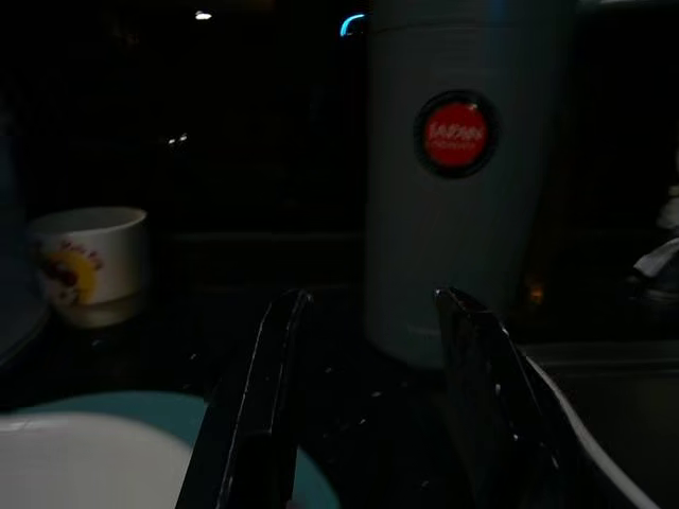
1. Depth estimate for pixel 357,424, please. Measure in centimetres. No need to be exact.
27
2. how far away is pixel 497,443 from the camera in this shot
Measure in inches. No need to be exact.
3
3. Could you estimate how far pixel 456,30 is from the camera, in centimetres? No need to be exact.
23
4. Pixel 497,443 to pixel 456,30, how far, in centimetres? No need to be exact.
22
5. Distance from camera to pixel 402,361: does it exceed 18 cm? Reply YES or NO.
YES
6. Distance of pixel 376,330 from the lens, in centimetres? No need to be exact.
32
